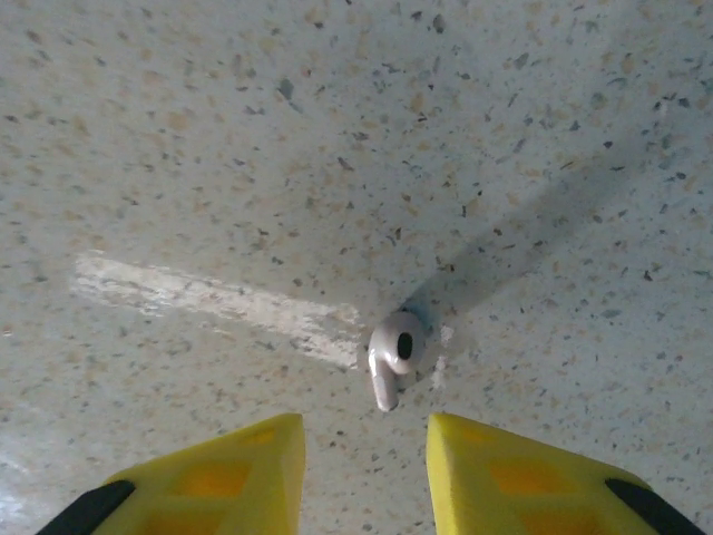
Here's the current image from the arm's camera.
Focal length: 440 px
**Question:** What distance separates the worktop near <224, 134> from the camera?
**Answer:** approx. 10.1 cm

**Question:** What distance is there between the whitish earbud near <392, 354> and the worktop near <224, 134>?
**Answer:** approx. 6.6 cm

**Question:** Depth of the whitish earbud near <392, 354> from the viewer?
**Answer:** approx. 10.7 cm

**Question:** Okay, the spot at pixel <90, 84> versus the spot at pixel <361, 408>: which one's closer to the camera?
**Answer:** the spot at pixel <90, 84>

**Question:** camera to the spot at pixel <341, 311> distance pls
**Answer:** approx. 11.9 cm

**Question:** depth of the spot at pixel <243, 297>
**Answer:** approx. 11.9 cm

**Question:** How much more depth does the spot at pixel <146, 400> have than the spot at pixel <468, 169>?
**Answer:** approx. 3.5 cm

